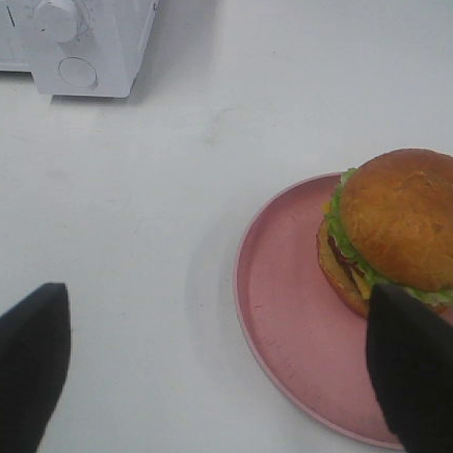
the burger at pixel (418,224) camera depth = 30.6cm
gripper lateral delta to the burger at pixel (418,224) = 12.0cm to the right
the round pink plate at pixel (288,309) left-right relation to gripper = right
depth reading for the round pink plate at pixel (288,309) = 37.3cm
